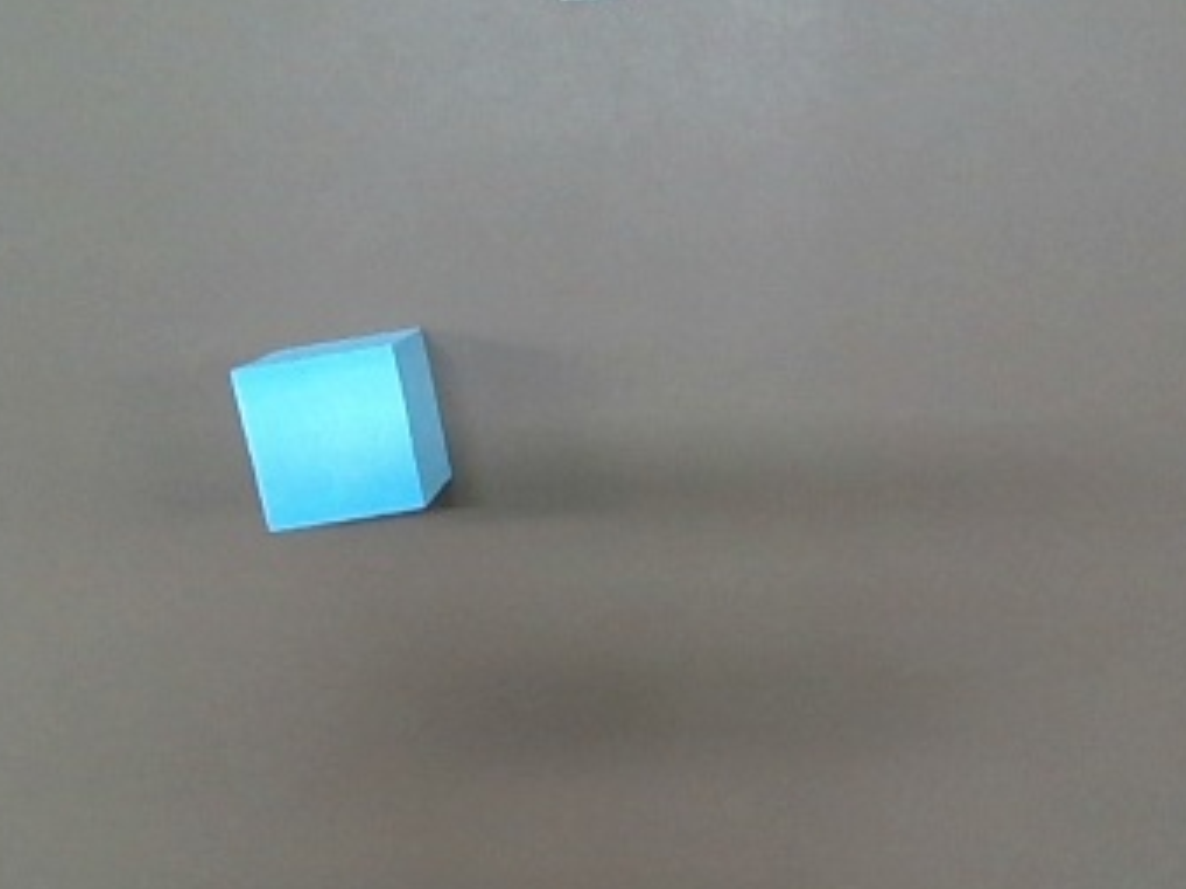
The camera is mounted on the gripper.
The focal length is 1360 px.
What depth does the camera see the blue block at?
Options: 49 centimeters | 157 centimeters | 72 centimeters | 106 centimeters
49 centimeters
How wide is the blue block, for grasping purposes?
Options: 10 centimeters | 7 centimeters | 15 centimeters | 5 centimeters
7 centimeters
